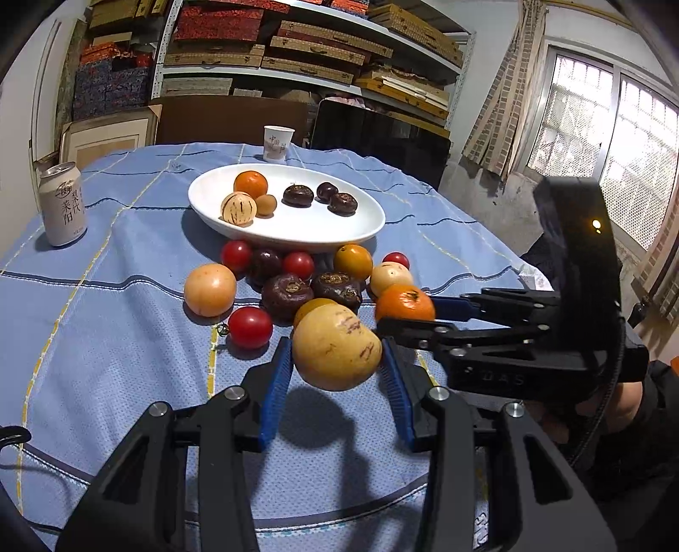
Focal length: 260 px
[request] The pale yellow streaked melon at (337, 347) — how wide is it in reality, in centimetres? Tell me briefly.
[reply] The estimated width of the pale yellow streaked melon at (337, 347) is 4.0 centimetres.
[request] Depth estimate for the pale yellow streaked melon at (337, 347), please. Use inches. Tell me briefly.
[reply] In camera coordinates, the pale yellow streaked melon at (337, 347) has a depth of 4.1 inches.
